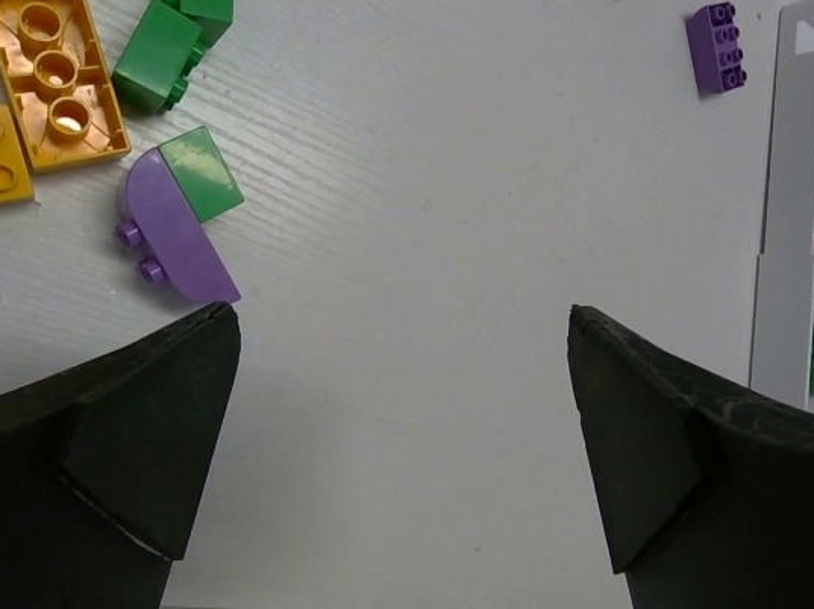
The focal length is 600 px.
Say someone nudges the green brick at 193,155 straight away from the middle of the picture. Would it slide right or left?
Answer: left
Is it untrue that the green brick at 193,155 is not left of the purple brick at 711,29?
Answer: yes
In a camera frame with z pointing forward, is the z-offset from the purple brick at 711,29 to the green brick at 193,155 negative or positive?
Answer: negative
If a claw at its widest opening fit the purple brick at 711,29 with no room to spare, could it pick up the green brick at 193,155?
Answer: yes
